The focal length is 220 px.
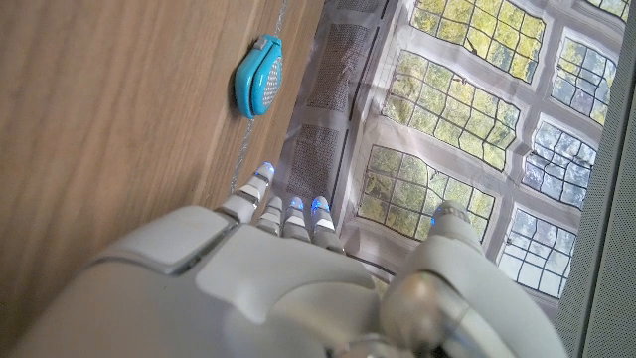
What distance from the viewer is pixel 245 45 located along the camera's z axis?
22.5 cm

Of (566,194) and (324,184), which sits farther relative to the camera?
(566,194)

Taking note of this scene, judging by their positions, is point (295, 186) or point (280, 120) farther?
point (295, 186)

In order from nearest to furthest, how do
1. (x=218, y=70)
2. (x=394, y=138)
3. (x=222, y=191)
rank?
1. (x=218, y=70)
2. (x=222, y=191)
3. (x=394, y=138)

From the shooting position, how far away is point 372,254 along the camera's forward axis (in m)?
0.53

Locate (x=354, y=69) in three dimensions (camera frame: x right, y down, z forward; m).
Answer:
(0.077, -0.258, 0.525)

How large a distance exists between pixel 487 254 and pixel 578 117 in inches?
16.64

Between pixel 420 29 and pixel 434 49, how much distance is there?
0.06 metres

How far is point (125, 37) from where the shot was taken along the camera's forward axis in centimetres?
10.6

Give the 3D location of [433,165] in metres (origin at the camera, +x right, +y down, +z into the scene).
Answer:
(0.260, -0.046, 0.514)

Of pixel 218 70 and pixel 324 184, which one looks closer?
pixel 218 70

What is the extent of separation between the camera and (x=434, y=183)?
50.6 cm

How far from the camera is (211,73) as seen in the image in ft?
0.59

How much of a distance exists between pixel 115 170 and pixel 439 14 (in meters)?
0.70

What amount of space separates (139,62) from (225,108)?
101 millimetres

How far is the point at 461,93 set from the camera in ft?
1.75

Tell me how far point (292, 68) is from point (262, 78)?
24.6 cm

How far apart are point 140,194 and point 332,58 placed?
517mm

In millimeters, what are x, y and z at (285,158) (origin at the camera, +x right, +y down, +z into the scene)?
(-92, -66, 558)

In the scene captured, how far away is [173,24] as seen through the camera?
13.0cm

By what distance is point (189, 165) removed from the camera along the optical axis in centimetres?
18.5

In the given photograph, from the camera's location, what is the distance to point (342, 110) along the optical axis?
1.722ft

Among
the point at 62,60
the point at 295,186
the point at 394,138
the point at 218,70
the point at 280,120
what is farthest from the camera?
the point at 295,186
